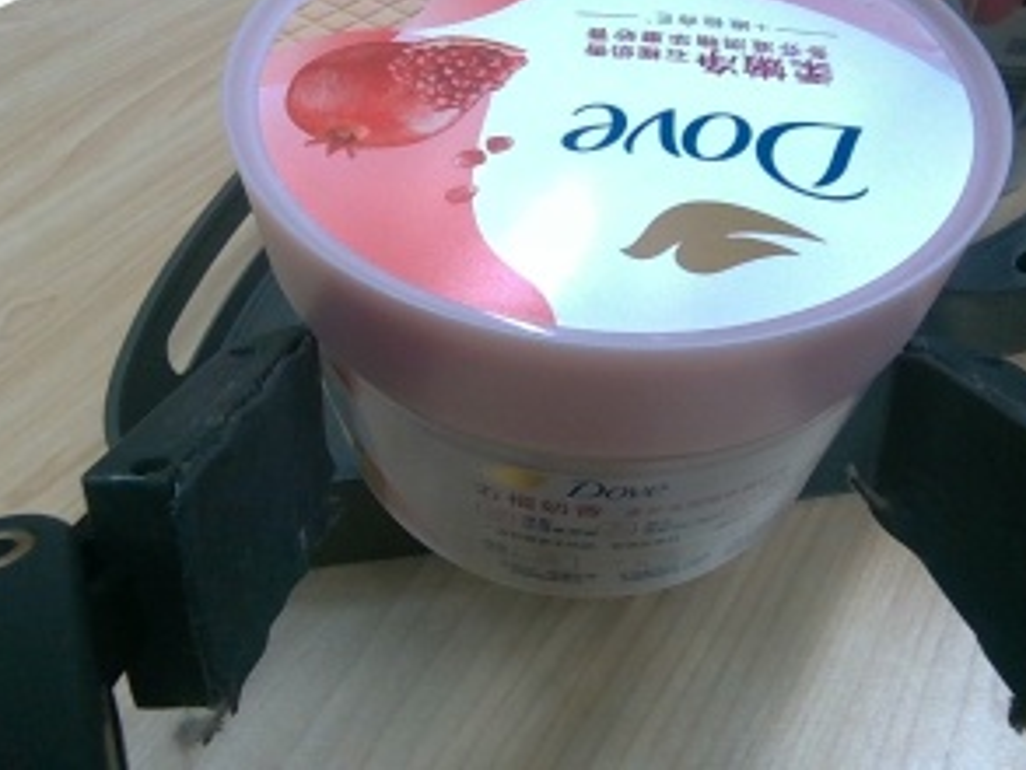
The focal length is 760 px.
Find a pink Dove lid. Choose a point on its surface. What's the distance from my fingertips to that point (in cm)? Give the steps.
Where the fingertips would meet: pixel (597, 401), depth ≈ 11.4 cm
Pink Dove lid: pixel (621, 183), depth ≈ 7.4 cm
Ahead = object depth - fingertip depth = 7.4 - 11.4 = -4.0 cm
Right of the fingertips ≈ -0.1 cm
Down from the fingertips ≈ -2.4 cm
Straight-line distance = √(ahead² + right² + down²) = √((-4.0)² + (-0.1)² + (-2.4)²) = 4.7 cm
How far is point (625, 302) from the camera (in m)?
0.07
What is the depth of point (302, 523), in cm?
8.9
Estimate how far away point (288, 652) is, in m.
0.17
